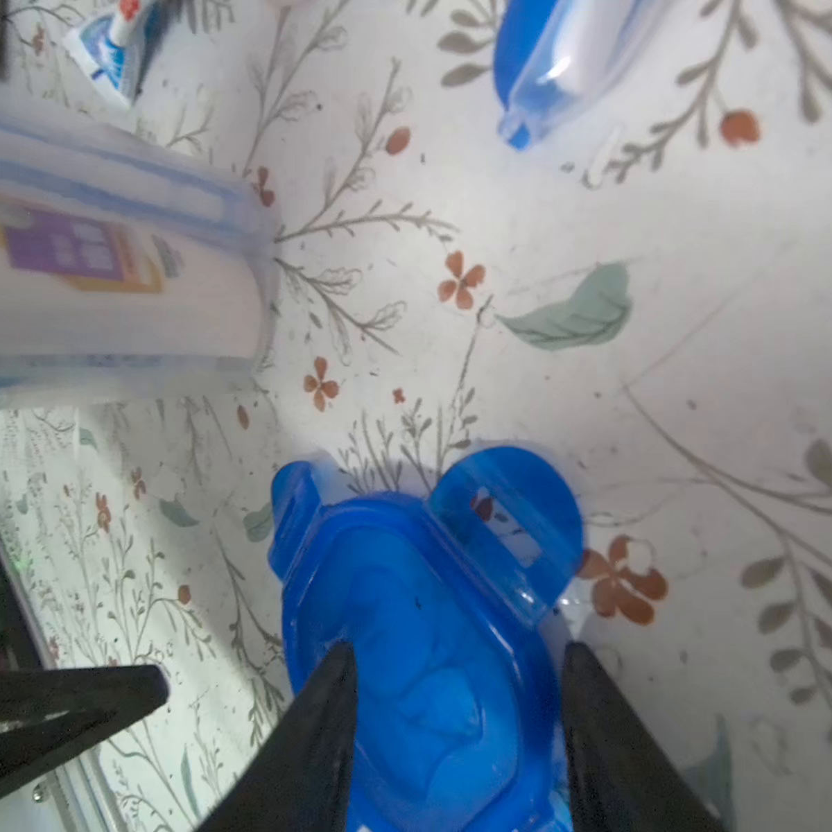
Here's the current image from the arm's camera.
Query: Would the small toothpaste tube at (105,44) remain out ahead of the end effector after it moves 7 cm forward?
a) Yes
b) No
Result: a)
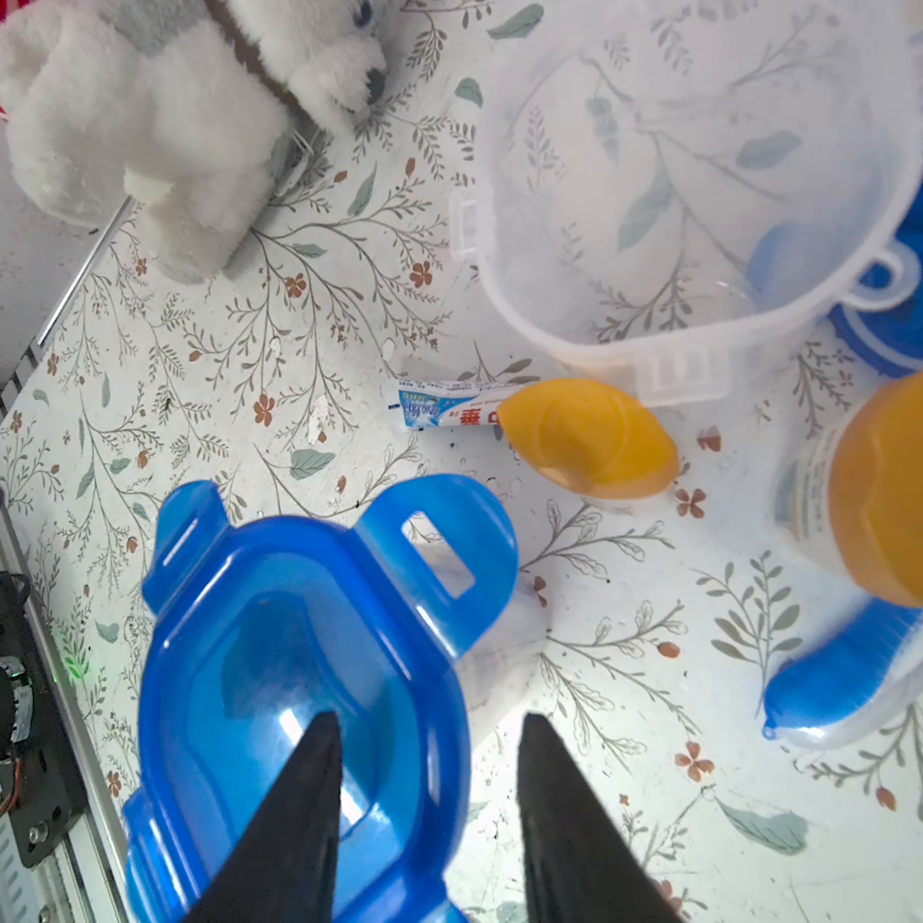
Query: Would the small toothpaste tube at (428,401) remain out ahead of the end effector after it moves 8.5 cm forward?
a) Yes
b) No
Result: a)
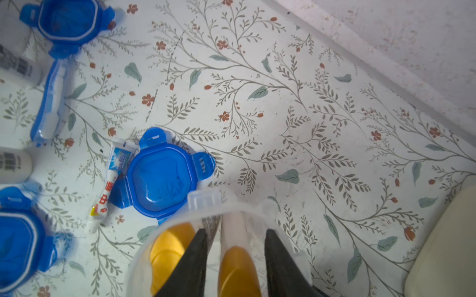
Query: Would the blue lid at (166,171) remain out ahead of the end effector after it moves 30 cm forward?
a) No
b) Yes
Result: a)
